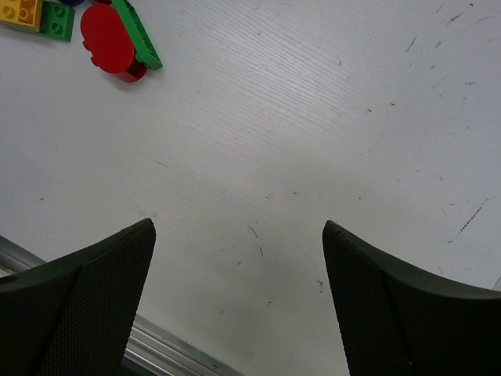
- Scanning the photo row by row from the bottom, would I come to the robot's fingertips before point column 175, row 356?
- no
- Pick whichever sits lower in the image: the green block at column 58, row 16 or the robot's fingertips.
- the robot's fingertips
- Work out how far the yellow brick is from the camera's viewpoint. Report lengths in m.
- 0.28 m
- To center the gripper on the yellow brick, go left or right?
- left
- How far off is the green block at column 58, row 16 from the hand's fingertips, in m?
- 0.30 m
